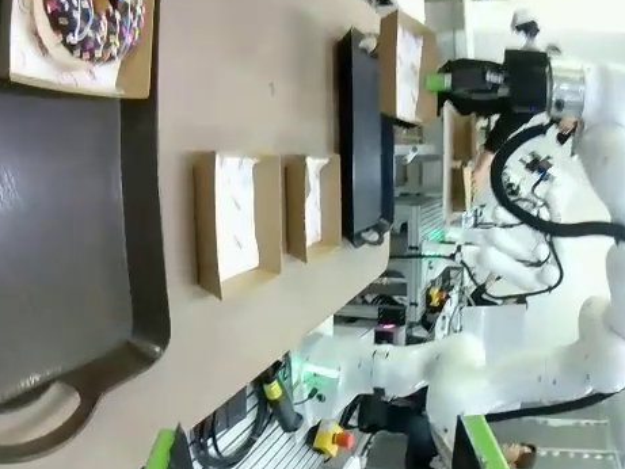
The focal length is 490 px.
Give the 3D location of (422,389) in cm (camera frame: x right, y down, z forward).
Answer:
(24.3, 34.3, 103.3)

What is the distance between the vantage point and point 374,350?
3.495 ft

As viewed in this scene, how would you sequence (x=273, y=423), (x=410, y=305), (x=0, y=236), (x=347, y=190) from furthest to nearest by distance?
(x=410, y=305)
(x=273, y=423)
(x=347, y=190)
(x=0, y=236)

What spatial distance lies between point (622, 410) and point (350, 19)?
465.7 cm

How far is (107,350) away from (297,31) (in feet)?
1.73

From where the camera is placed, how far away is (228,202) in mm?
535

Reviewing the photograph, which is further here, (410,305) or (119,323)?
(410,305)

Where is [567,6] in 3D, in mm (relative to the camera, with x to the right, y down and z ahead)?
(2182, -2045, 3583)

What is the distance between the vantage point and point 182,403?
459mm

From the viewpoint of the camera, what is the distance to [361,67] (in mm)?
902

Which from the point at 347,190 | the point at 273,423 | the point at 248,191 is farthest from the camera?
the point at 273,423

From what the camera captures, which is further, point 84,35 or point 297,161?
point 297,161

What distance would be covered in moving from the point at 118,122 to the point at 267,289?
1.057 ft

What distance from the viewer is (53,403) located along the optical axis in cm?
30.3

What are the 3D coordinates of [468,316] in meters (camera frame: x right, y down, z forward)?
(0.946, 0.491, 2.851)

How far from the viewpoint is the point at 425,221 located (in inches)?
108.13

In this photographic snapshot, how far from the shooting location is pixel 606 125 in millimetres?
546

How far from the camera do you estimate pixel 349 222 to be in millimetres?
845

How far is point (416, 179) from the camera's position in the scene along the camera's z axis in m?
2.73

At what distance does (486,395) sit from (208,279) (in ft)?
2.21

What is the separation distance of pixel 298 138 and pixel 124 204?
365mm

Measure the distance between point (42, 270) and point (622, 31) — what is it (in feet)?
15.05

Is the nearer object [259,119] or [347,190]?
[259,119]
